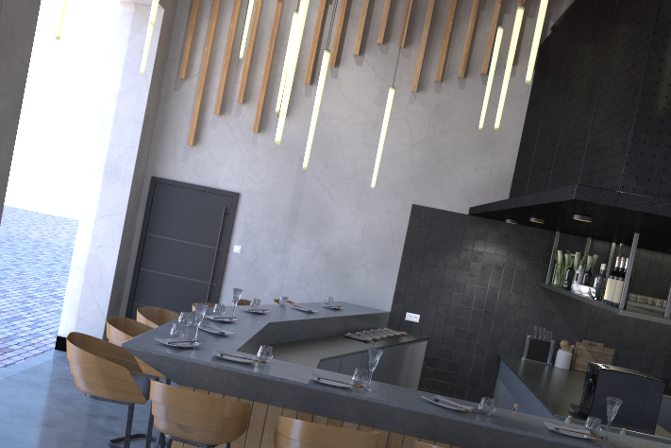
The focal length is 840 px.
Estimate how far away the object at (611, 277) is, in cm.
650.8
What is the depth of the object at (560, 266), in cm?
861.0
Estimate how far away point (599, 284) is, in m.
6.833
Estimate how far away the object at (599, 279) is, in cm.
699.8
